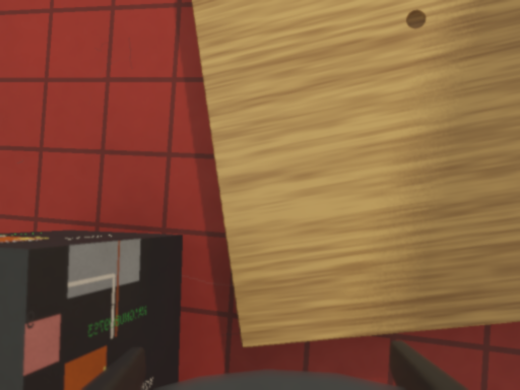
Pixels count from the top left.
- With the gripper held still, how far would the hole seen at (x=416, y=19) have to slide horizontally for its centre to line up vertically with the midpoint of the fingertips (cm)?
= 12
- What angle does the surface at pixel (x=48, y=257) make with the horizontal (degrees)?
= 90
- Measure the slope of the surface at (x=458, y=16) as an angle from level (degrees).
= 0
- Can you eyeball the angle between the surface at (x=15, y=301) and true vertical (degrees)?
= 90
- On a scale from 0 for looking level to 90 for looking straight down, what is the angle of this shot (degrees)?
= 74
